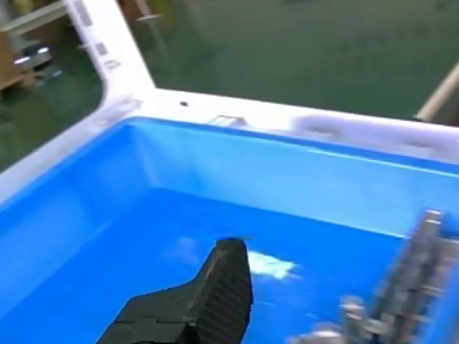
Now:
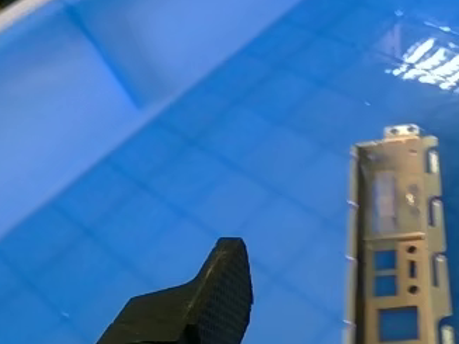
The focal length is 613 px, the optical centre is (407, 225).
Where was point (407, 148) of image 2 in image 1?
hidden
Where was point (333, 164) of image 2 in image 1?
hidden
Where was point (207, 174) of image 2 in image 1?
out of view
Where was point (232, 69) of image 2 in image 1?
[44, 288]
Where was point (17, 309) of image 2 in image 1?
out of view
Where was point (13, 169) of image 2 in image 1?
out of view
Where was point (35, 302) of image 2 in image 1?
out of view
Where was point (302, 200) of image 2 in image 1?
out of view
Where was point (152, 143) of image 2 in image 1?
out of view
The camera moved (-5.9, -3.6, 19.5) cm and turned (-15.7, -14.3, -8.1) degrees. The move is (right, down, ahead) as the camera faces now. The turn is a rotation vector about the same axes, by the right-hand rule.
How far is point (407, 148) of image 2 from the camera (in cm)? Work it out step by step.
In image 1: hidden, so can't triangulate
Estimated depth ≈ 24.9 cm
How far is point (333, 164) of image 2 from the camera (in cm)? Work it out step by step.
In image 1: hidden, so can't triangulate
Estimated depth ≈ 27.9 cm
